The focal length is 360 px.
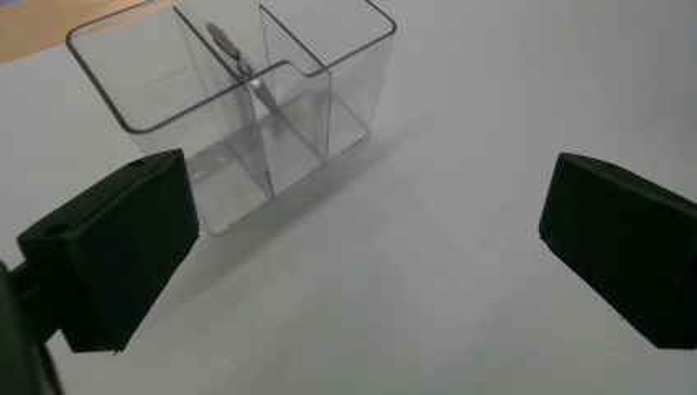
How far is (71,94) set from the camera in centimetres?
24.5

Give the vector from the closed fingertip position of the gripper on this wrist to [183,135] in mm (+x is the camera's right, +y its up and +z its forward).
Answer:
(-64, 18, 20)

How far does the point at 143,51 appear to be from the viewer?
0.159m

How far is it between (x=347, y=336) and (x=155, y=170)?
0.474ft

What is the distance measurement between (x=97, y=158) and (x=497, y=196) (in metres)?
0.258

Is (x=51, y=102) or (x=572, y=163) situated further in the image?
(x=51, y=102)

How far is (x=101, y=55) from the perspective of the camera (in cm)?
14.7

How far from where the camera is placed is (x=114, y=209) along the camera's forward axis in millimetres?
63

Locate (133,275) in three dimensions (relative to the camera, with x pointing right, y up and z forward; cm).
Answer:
(-4.1, -1.5, 6.7)

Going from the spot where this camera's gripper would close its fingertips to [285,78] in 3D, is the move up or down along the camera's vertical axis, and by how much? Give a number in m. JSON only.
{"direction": "up", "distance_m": 0.043}

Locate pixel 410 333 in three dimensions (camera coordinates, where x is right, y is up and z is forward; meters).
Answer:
(0.033, -0.073, 0.192)

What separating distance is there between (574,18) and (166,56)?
0.345m

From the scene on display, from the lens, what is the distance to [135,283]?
0.068 meters

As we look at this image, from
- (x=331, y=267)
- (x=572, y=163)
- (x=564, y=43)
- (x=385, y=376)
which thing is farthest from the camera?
(x=564, y=43)

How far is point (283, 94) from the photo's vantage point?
148mm

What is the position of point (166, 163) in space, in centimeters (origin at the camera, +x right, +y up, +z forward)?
(-4.0, 0.7, 7.8)

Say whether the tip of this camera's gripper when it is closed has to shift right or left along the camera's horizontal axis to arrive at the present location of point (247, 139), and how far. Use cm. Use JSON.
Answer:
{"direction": "left", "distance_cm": 4.9}

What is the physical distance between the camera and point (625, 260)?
0.228 feet

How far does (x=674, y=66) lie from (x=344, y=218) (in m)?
0.320

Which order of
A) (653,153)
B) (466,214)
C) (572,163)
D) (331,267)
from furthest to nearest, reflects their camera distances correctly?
(653,153), (466,214), (331,267), (572,163)

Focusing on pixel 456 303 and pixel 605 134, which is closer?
pixel 456 303

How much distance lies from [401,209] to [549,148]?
0.123 m

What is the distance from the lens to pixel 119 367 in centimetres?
17.4

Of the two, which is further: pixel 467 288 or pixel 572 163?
pixel 467 288

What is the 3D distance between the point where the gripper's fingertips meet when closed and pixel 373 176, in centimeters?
12.7

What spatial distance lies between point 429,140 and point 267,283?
0.144m

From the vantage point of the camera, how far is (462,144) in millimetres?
251
